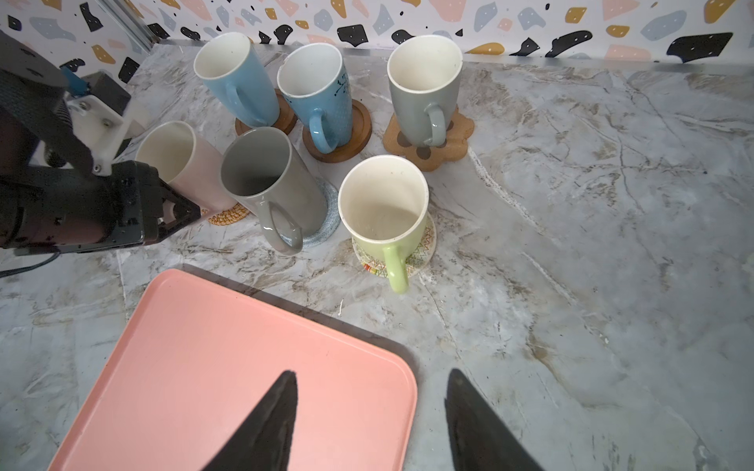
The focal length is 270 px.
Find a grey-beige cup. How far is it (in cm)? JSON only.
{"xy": [265, 177], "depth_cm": 32.7}
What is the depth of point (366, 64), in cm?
45.8
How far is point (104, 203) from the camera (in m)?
0.214
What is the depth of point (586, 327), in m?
0.267
